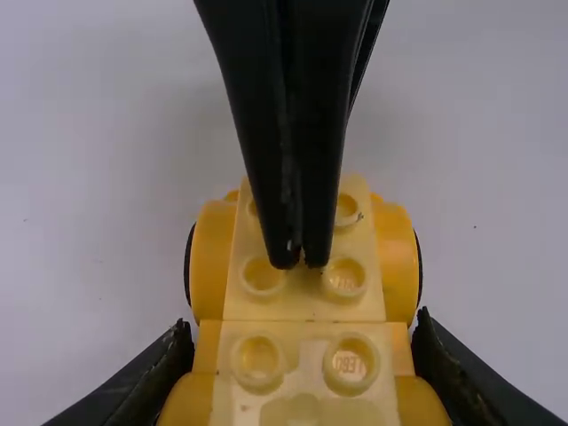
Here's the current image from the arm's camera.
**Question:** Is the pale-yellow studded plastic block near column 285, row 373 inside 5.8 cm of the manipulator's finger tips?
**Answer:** Yep.

